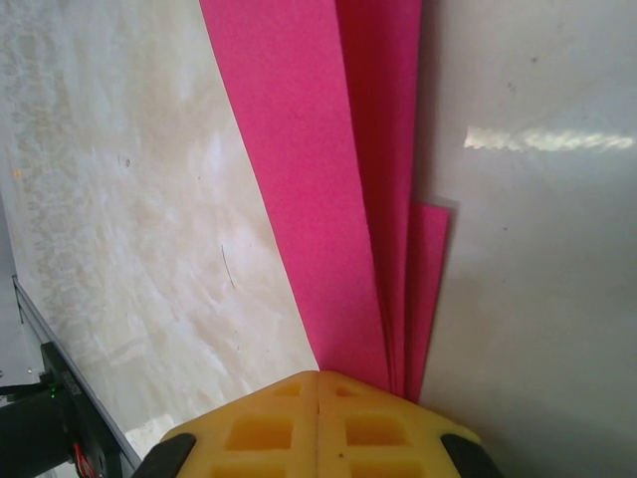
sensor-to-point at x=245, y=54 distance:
0.080 metres
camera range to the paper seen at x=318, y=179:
0.075 metres
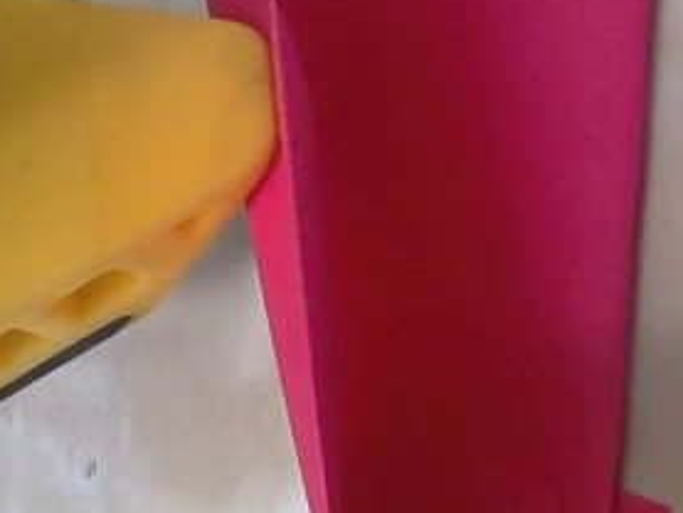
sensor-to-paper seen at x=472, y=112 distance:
0.096 metres
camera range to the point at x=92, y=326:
0.111 metres
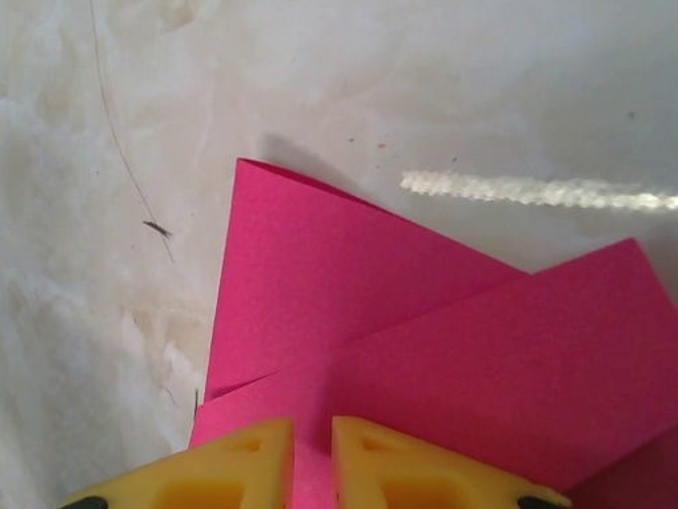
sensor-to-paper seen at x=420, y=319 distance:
0.076 metres
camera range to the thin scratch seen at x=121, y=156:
0.130 metres
